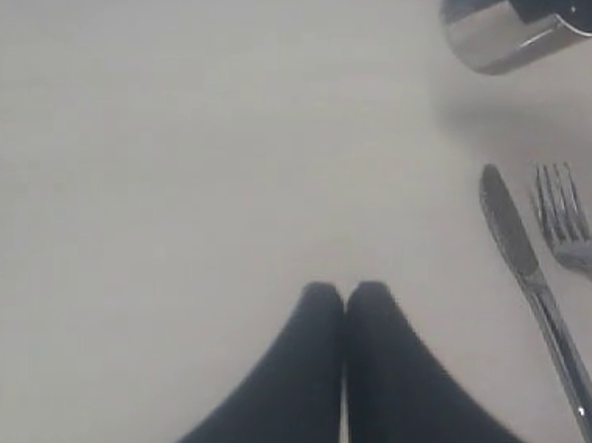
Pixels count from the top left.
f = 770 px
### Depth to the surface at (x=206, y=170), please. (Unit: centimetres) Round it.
45 centimetres

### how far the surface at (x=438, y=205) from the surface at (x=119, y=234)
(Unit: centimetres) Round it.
17 centimetres

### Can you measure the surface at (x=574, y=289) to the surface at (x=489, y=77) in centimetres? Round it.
20 centimetres

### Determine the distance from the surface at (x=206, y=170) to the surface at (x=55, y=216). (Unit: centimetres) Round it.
9 centimetres

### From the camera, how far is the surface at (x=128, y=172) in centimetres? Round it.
46 centimetres

